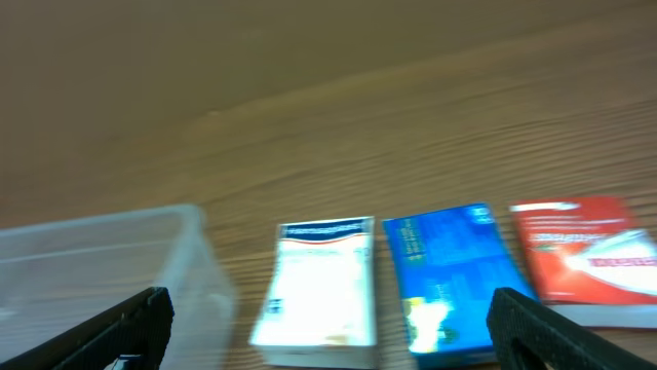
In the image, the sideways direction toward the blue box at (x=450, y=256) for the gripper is right.
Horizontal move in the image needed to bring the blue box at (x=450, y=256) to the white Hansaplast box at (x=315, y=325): left.
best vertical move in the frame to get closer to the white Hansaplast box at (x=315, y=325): down
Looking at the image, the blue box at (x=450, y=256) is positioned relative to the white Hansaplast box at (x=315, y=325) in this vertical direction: up.
